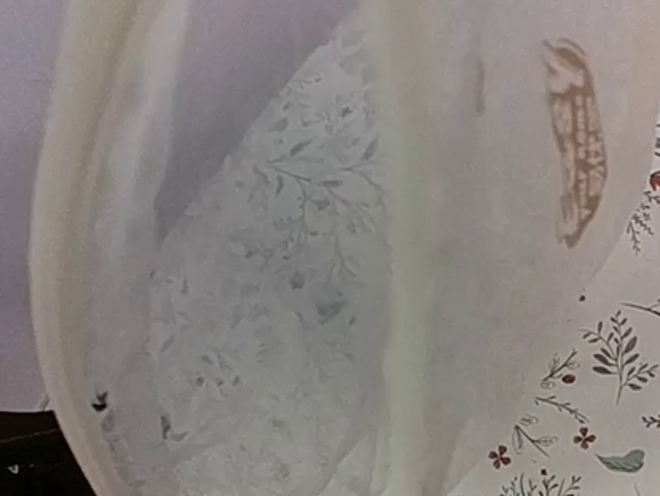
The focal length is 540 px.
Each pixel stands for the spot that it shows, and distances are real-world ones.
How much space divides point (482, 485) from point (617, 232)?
0.18m

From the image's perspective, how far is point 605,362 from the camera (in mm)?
290

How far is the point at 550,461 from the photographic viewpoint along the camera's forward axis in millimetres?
285

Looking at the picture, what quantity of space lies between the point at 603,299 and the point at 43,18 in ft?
1.93

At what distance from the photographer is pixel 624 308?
29.5 cm

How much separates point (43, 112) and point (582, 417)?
0.60m

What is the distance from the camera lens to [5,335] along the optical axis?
641mm

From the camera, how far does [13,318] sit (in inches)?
25.13

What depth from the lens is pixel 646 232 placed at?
30.3cm

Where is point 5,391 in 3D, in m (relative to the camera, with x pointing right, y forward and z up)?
(-0.472, 0.672, -0.200)

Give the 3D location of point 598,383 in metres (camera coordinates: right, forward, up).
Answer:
(0.157, 0.287, -0.081)

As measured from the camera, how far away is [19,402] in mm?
692

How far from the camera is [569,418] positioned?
0.947 ft
